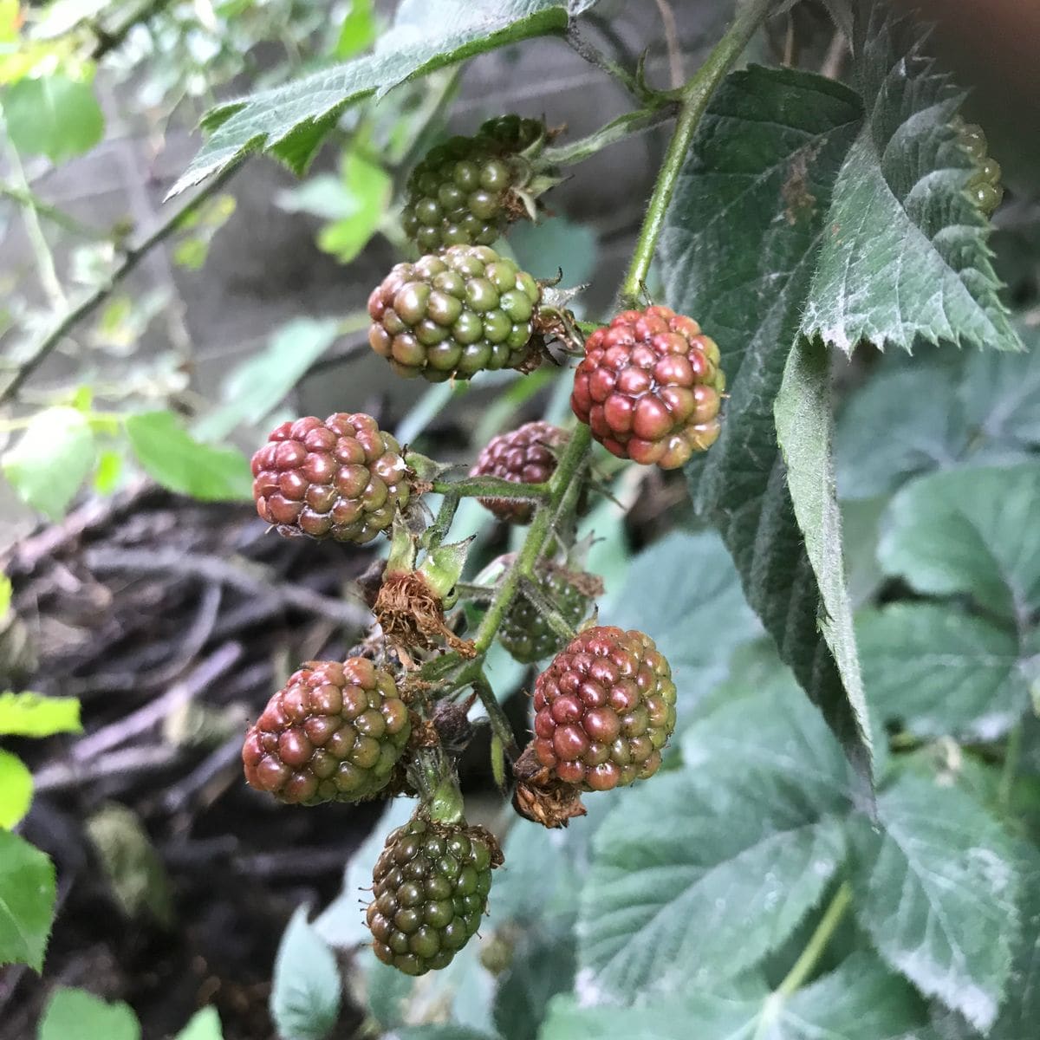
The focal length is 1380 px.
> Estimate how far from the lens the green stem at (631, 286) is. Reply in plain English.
From where the picture was taken, the green stem at (631, 286) is about 0.155 m away.
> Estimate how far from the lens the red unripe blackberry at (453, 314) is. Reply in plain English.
From where the picture was taken, the red unripe blackberry at (453, 314) is about 0.150 m away.
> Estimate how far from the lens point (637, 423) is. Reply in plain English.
From where the picture was taken, point (637, 423) is about 0.144 m away.
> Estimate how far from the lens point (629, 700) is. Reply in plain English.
From where the picture was taken, point (629, 700) is about 0.149 m away.
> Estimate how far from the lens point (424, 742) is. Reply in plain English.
From where the picture was taken, point (424, 742) is about 0.156 m away.
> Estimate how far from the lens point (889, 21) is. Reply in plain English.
From where the picture was taken, point (889, 21) is about 0.148 m away.
